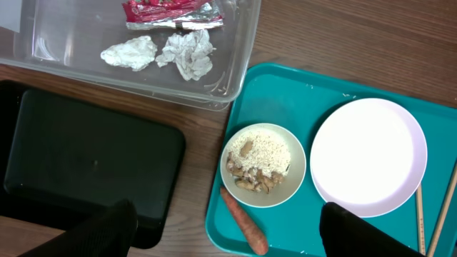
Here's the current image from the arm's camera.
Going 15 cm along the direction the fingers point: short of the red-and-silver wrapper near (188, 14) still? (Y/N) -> Y
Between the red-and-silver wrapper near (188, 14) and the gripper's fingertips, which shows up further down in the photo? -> The gripper's fingertips
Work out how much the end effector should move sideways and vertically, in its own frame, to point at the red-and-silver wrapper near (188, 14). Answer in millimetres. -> 55 mm to the left, then 74 mm up
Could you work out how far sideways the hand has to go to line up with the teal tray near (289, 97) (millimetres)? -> 94 mm to the right
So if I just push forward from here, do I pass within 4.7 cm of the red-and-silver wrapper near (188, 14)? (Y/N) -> N
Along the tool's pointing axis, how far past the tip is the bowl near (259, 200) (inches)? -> 7.4 in
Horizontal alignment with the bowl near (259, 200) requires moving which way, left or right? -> Right
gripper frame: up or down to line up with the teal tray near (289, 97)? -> Down
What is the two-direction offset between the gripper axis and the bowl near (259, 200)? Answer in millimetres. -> 44 mm to the right, then 170 mm down
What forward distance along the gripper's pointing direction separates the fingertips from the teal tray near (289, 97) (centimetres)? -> 27.5 cm
